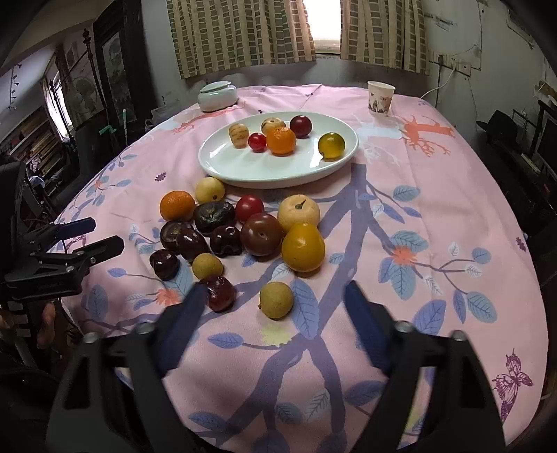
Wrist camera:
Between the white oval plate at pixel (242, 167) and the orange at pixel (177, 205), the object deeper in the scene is the white oval plate.
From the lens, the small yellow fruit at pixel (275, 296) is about 156 mm away.
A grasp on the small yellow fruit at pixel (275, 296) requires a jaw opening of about 26 mm.
